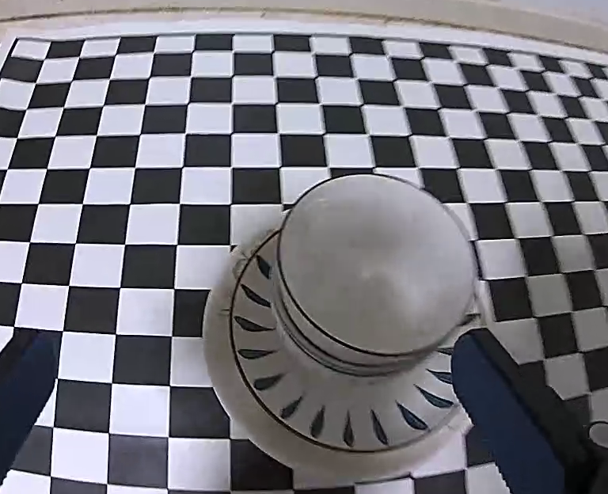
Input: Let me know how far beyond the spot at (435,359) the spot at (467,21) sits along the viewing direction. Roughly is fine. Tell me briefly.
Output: 8 inches, approximately.
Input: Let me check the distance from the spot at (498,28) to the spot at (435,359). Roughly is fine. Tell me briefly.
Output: The distance is about 18 inches.
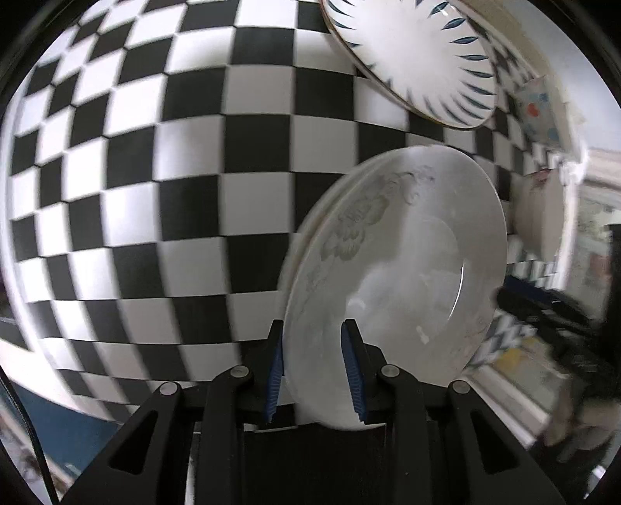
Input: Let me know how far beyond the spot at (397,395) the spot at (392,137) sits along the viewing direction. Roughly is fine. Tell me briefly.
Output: 3 inches, approximately.
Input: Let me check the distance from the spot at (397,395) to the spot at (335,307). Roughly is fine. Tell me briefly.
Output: The distance is about 3 inches.
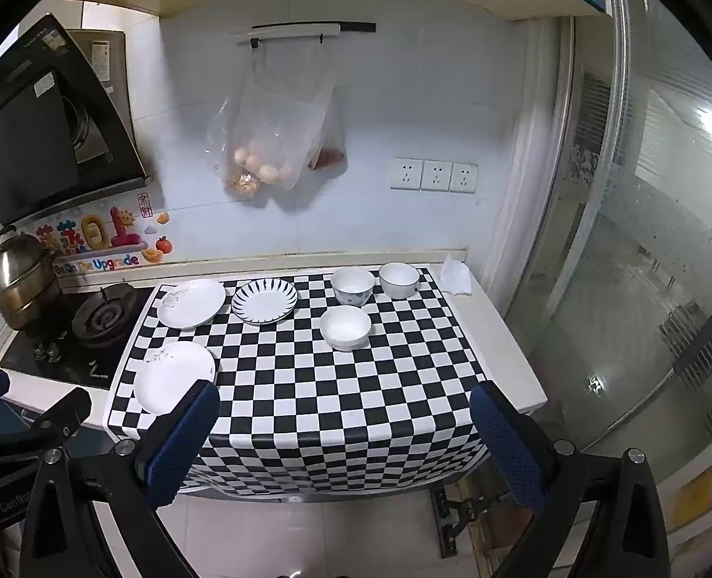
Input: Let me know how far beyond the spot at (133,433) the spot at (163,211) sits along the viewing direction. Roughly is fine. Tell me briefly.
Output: 12 inches, approximately.
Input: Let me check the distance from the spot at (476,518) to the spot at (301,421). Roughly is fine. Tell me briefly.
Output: The distance is about 35 inches.
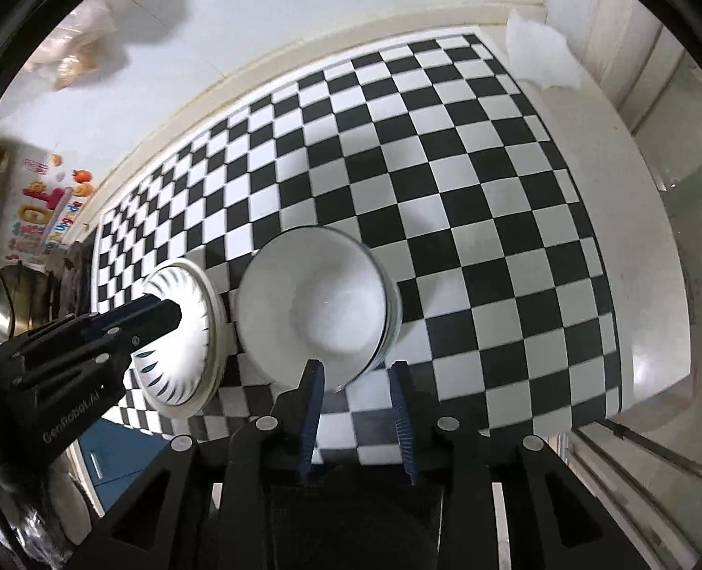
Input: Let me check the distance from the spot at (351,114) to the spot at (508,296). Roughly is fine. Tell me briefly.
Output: The distance is about 11 inches.
